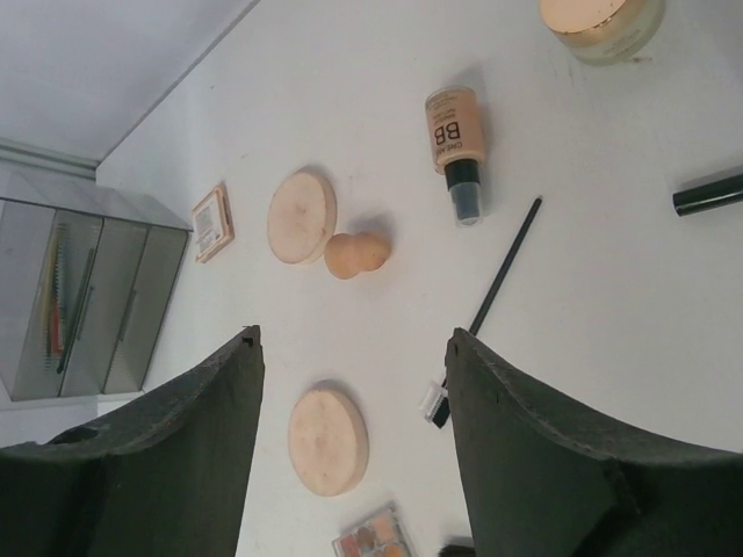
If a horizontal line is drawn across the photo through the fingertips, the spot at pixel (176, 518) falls below it.
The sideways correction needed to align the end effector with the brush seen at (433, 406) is 5.6 centimetres right.
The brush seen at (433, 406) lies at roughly 36.9 centimetres from the camera.
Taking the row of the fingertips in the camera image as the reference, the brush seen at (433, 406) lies below it.
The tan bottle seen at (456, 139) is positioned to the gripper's right.
